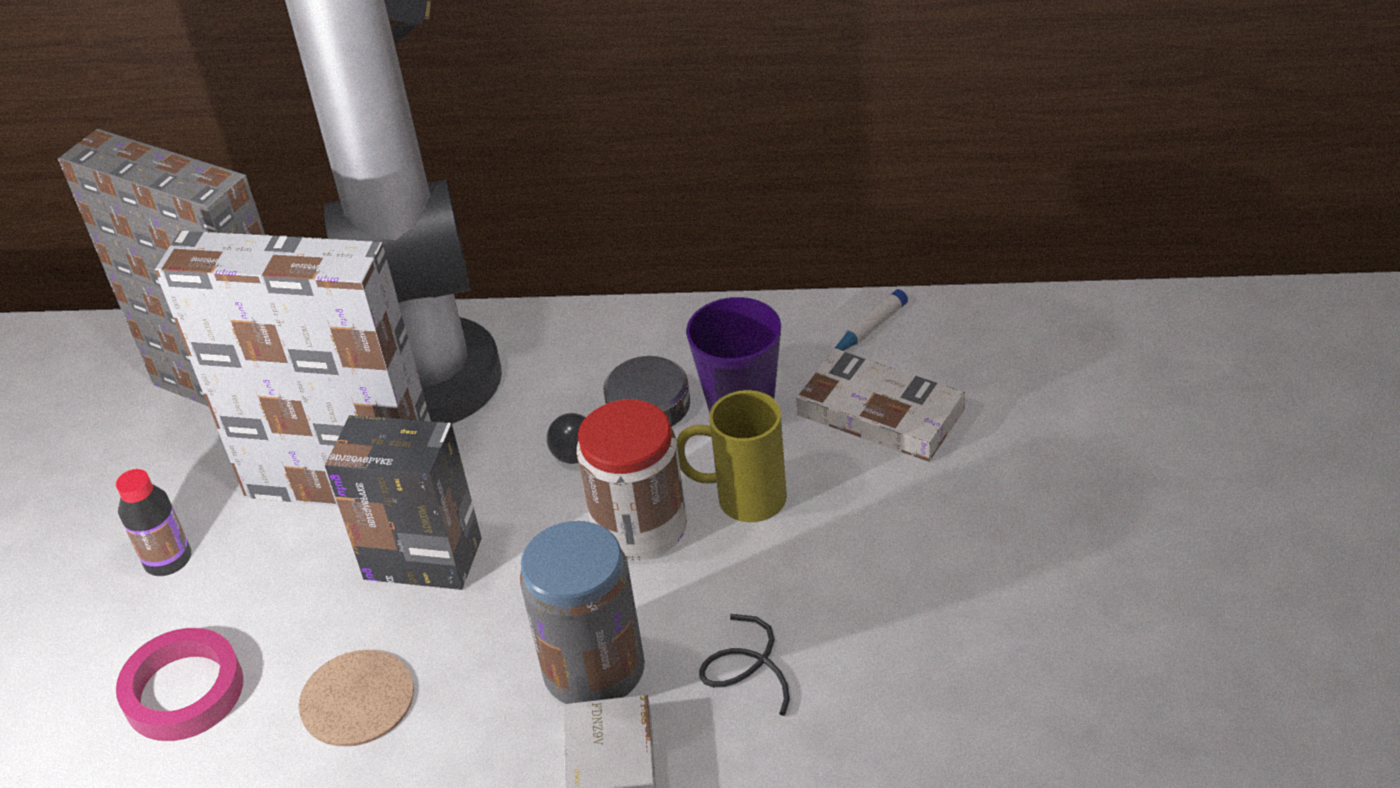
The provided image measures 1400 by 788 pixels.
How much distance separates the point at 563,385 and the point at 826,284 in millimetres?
521

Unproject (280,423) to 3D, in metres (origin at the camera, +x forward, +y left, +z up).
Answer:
(1.597, 0.390, -0.027)

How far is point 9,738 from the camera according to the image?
1.499 meters

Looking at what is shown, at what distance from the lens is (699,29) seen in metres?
1.922

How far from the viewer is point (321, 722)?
1.478m

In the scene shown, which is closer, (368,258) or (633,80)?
(368,258)

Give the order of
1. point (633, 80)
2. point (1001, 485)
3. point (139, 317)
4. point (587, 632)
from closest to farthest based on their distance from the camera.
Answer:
point (587, 632) → point (1001, 485) → point (139, 317) → point (633, 80)

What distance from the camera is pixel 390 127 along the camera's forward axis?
1.545 meters

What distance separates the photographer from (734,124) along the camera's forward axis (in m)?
2.009

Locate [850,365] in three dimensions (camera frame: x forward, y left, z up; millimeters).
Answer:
(1713, -150, 28)

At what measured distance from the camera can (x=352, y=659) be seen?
1.525 m

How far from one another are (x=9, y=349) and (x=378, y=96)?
2.071 ft

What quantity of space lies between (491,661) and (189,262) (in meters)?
0.436

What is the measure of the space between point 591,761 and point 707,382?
0.411 m

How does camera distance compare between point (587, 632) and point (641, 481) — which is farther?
point (641, 481)

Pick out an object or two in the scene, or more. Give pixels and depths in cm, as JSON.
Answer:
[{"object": "coaster", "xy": [356, 698], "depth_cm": 149.4}, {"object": "box", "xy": [881, 404], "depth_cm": 166.9}]

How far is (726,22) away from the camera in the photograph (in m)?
1.914

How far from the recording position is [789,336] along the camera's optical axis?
1.790 meters
